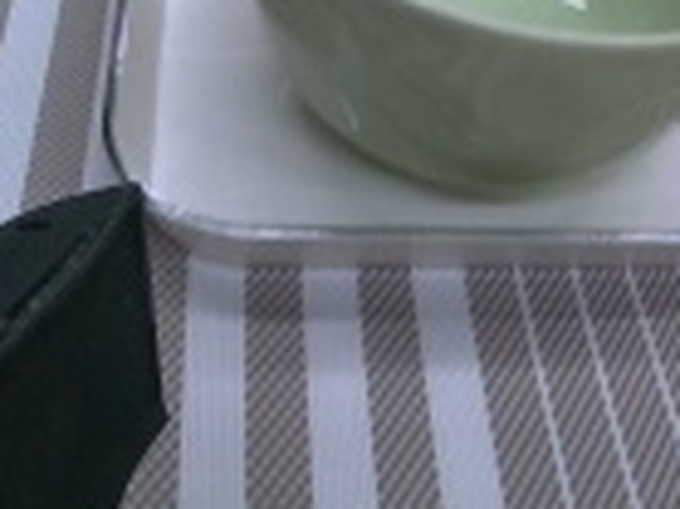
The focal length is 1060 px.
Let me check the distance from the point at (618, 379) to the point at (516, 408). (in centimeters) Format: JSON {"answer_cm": 2.3}
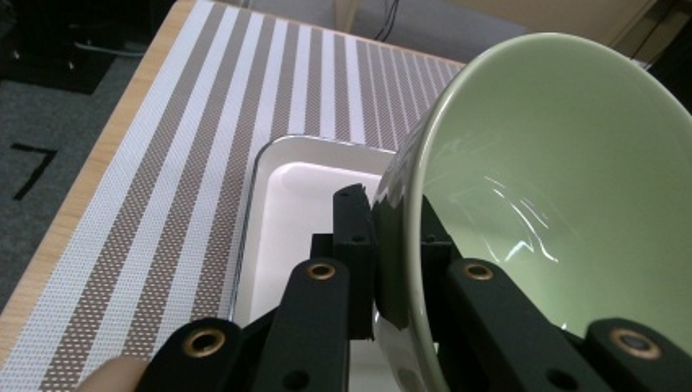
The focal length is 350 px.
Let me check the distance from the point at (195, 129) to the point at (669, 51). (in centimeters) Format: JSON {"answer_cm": 166.4}
